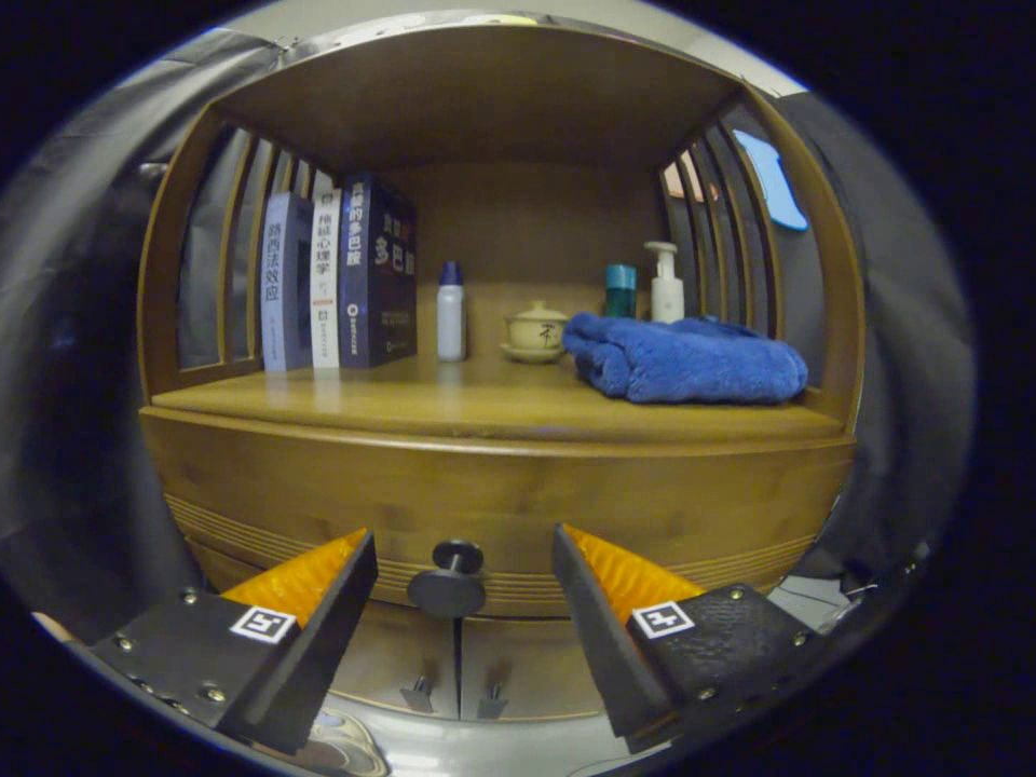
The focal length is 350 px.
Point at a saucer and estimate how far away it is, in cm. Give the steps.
Position in the image: (525, 354)
Edges: (504, 352), (559, 357)
Size in pixels = sqrt((559 - 504)^2 + (357 - 352)^2) = 55 px
Physical size: about 6.2 cm
Distance = focal length * physical size / size in pixels = 350 * 6.2 / 55 = 39.5 cm
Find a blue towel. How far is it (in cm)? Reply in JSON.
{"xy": [697, 359], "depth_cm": 18.4}
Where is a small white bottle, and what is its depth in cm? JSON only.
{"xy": [452, 284], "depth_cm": 39.9}
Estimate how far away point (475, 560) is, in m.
0.165
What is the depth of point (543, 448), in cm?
16.0
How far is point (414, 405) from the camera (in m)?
0.206
